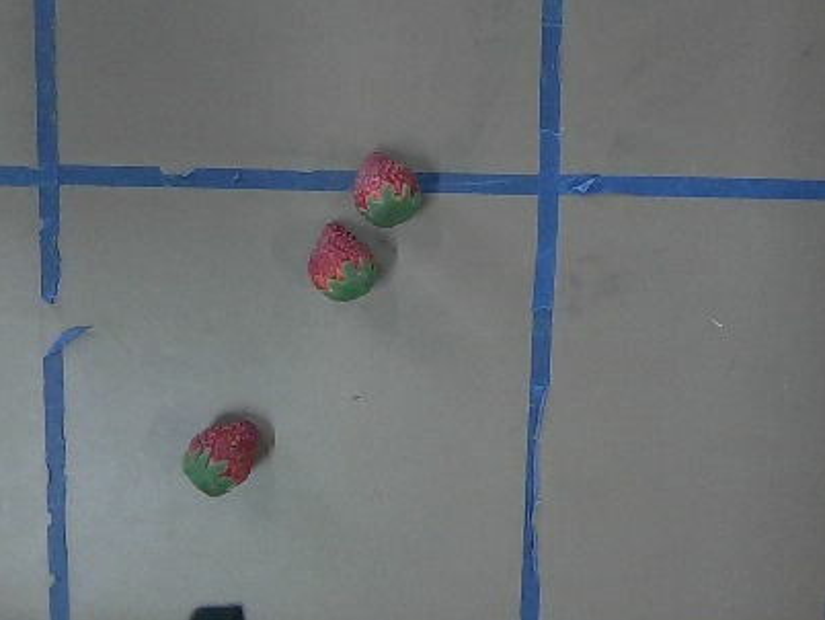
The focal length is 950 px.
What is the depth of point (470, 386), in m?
0.48
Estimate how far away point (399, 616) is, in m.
0.49
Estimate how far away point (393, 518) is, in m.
0.49
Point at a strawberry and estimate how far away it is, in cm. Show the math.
Pixel: (384, 181)
Opposite edges: (358, 177), (415, 208)
Size in the image = sqrt((415 - 358)^2 + (208 - 177)^2) = 65 px
Actual size ≈ 3.0 cm
Distance from the camera = focal length * actual size / size in the image = 950 * 3.0 / 65 = 43.8 cm
